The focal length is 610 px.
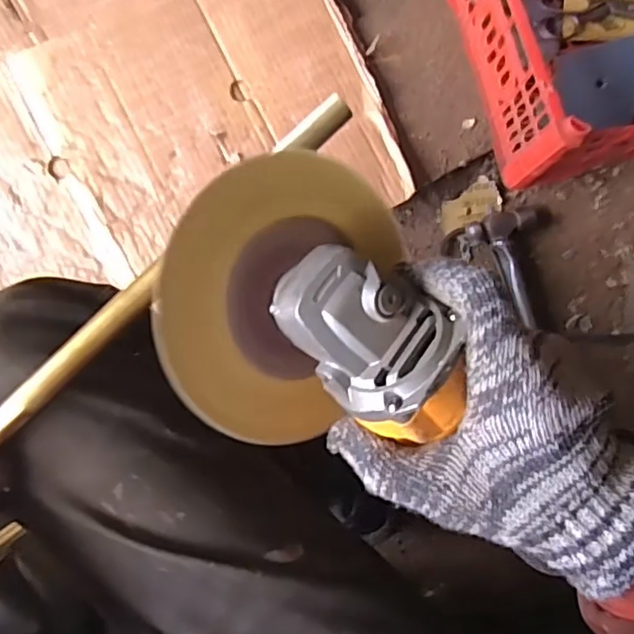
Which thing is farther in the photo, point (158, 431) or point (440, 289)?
point (158, 431)

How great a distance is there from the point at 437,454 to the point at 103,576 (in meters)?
0.21

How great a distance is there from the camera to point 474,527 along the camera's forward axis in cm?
28.0

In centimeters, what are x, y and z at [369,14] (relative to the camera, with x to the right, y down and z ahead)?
(6.5, -36.9, 73.1)

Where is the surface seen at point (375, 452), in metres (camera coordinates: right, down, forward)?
(0.028, 0.065, 0.289)

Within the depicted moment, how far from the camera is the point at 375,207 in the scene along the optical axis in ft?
1.12

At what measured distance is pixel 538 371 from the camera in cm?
26.0

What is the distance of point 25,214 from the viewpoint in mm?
664

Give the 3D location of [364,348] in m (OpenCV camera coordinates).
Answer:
(0.023, 0.014, 0.278)

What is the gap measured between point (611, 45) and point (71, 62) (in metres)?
0.61

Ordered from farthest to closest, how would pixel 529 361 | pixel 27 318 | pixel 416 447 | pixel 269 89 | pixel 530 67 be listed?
pixel 269 89, pixel 530 67, pixel 27 318, pixel 416 447, pixel 529 361

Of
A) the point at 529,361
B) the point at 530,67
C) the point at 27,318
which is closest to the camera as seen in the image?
the point at 529,361

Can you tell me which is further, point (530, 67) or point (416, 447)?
point (530, 67)

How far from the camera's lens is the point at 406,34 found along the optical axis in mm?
735

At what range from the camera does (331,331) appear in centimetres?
27.5

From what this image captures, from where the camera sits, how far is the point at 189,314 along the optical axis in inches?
11.60

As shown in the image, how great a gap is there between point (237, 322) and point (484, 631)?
0.821ft

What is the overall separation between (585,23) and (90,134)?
605 millimetres

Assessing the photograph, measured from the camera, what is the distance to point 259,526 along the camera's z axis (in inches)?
13.86

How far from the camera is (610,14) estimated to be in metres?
0.72

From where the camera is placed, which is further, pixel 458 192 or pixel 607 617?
pixel 458 192

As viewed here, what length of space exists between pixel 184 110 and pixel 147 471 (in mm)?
471

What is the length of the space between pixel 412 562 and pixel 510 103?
545 millimetres
